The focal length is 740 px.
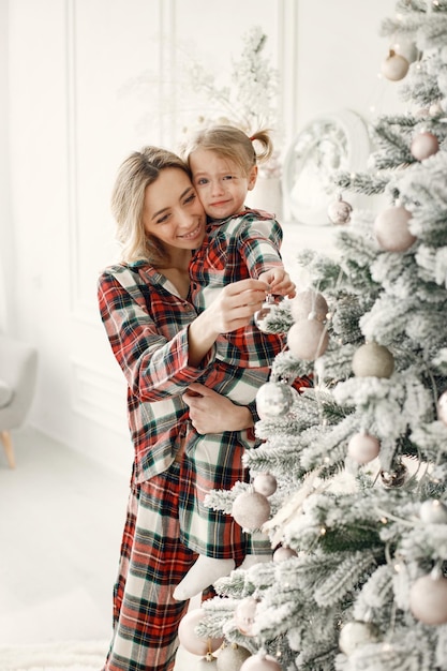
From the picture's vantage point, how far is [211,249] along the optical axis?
1558 mm

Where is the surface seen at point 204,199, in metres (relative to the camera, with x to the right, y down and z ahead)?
(-0.04, -0.29, 1.61)

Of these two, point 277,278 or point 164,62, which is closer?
point 277,278

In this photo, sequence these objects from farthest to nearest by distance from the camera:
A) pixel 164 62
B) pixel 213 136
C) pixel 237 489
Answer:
1. pixel 164 62
2. pixel 213 136
3. pixel 237 489

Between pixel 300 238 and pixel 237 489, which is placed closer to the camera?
pixel 237 489

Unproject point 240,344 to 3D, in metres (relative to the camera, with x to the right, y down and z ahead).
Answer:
(0.03, 0.02, 1.50)

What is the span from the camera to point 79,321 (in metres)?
4.03

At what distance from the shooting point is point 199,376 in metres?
1.41

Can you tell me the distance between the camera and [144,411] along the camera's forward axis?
1.53 metres

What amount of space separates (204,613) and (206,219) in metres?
0.85

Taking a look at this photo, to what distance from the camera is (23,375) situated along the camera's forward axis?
3.84 metres

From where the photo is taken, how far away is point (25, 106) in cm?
438

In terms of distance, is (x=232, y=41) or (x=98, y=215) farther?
(x=98, y=215)

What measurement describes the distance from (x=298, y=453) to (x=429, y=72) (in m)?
0.53

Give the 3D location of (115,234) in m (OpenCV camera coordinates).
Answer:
(-0.24, -0.22, 1.65)

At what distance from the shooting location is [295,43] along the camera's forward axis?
272 cm

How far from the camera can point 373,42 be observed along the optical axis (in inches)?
96.8

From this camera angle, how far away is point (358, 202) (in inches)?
97.1

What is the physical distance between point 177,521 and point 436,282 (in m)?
0.87

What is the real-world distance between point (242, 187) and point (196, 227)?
151mm

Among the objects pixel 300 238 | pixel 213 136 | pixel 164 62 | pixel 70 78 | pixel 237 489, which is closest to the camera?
pixel 237 489

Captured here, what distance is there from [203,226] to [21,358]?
248cm

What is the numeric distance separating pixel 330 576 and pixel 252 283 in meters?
0.47
